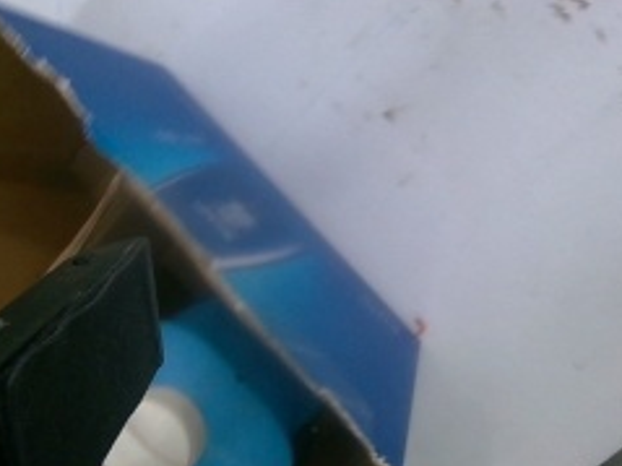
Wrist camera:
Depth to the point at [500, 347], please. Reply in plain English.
354 millimetres, roughly.
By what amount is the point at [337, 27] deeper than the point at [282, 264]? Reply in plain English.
75 millimetres, approximately.
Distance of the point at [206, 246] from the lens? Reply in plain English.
I'd estimate 219 millimetres.
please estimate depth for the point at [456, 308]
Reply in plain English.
The camera is 356 millimetres from the point at [456, 308].
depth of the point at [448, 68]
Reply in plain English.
Estimated at 336 millimetres.
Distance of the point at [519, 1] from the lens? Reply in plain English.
I'd estimate 322 millimetres.
